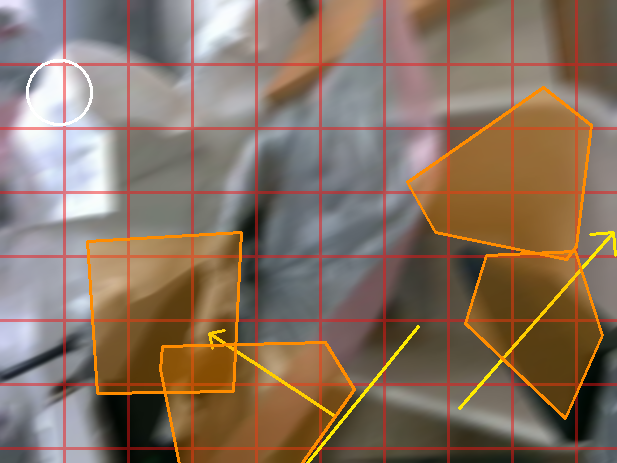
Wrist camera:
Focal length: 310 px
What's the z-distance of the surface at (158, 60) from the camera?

62.8 centimeters.

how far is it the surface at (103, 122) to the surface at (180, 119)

9.4 centimeters.

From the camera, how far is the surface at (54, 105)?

31.3 centimeters.

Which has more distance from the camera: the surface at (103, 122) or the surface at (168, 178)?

The surface at (168, 178).

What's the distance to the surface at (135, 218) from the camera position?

40.5 centimeters.

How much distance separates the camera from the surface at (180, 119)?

38.8 centimeters.

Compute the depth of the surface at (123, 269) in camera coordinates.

39.3 centimeters.

